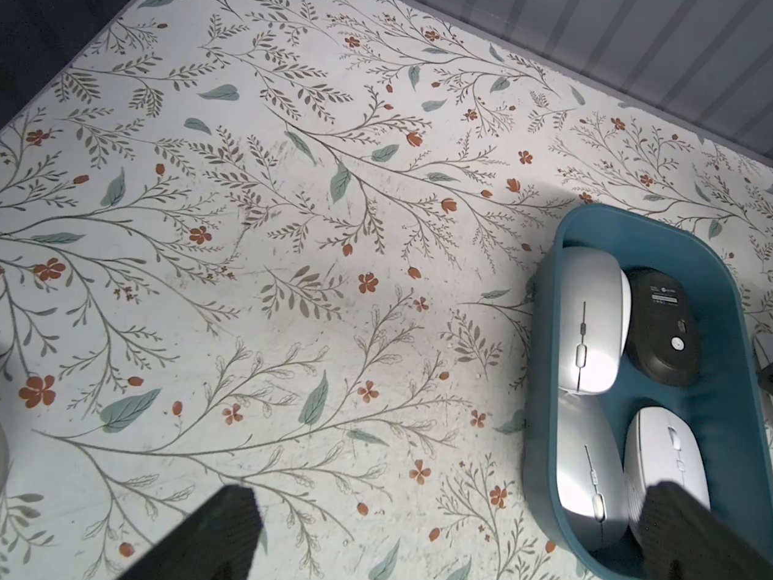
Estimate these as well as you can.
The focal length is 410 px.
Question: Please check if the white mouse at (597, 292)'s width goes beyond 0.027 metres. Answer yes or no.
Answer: Yes

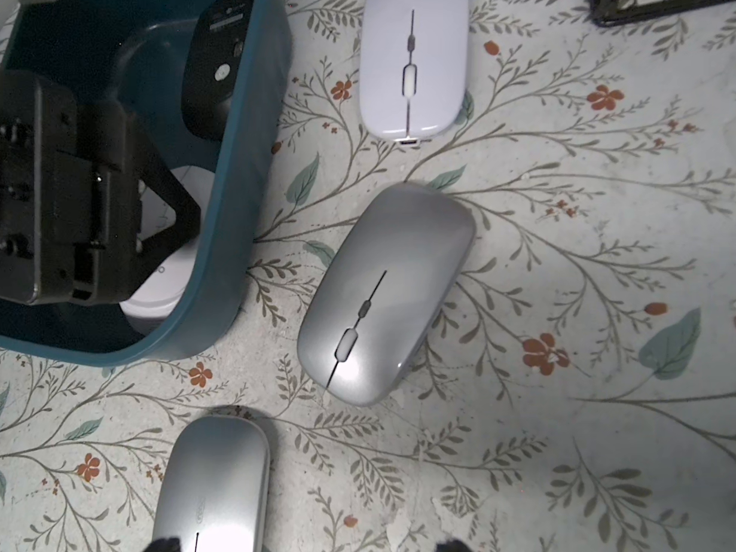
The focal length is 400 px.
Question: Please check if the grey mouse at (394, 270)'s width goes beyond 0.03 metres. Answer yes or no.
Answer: Yes

